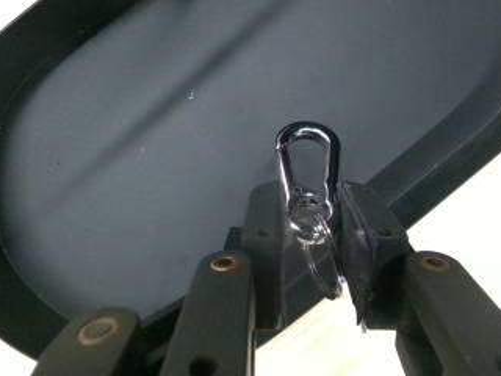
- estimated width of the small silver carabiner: 0.02 m
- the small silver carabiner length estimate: 0.04 m
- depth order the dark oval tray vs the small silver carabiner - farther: the dark oval tray
